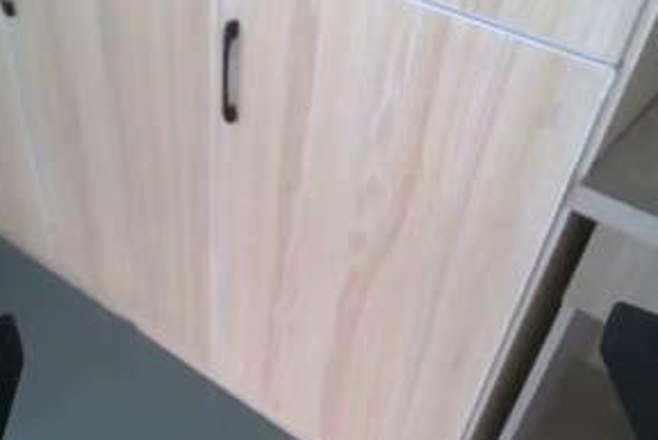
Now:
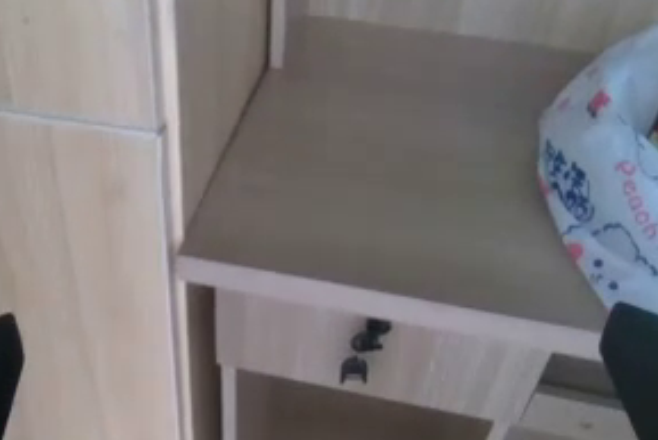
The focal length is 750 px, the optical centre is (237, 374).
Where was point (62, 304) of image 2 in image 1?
[449, 206]
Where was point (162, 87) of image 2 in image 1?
[637, 29]
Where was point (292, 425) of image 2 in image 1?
[568, 416]
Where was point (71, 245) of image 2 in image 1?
[485, 153]
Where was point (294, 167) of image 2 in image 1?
out of view
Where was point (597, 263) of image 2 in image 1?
out of view
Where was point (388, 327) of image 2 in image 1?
out of view
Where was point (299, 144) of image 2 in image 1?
out of view
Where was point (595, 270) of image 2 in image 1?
out of view
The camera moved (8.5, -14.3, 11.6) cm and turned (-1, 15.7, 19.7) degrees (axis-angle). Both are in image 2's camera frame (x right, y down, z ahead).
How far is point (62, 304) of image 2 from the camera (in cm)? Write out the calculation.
Same point in image 1: (449, 206)
Lens distortion: small
Without the rotation = (449, 206) rotated by (1, -15.7, -19.7) degrees = (174, 171)
Parallax in y = 171 − 304 = -133 px
Pixels from centre = 171 − 374 = -203 px
Depth = (focal length × move down − pixels from centre × move ahead) / parallax = (750 × (-14.3) − (-203) × 11.6) / (-133) = (-10725 − (-2354.8)) / (-133) = -8370.2 / (-133) = 62.9 cm
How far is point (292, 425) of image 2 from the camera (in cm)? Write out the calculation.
Same point in image 1: (568, 416)
Lens distortion: small
Without the rotation = (568, 416) rotated by (1, -15.7, -19.7) degrees = (341, 328)
Parallax in y = 328 − 425 = -97 px
Pixels from centre = 328 − 374 = -46 px
Depth = (focal length × move down − pixels from centre × move ahead) / parallax = (750 × (-14.3) − (-46) × 11.6) / (-97) = (-10725 − (-533.6)) / (-97) = -10191.4 / (-97) = 105.1 cm
